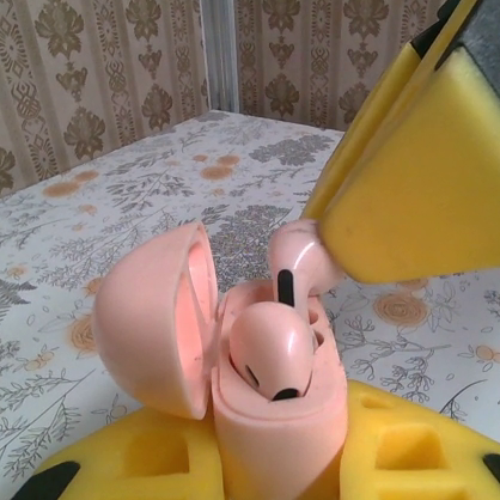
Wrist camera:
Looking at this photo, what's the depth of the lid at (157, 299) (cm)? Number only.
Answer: 6.7
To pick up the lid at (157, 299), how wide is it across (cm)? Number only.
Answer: 2.0
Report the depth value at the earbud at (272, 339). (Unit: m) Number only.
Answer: 0.068
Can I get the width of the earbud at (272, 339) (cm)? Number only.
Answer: 1.3
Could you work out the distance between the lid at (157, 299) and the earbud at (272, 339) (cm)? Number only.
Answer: 1.8
